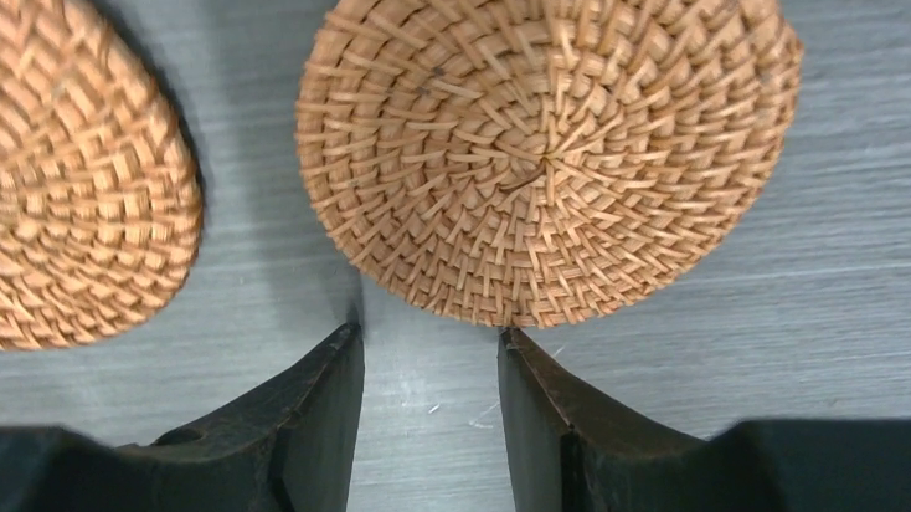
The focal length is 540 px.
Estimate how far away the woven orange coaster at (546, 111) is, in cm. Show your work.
Physical size ≈ 9.4 cm
Opposite edges: (298, 147), (781, 147)
Size in the image = 781 - 298 = 483 px
Depth = focal length * physical size / size in the image = 540 * 9.4 / 483 = 10.5 cm
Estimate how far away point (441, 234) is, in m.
0.12
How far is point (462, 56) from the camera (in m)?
0.10
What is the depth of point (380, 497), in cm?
20.8
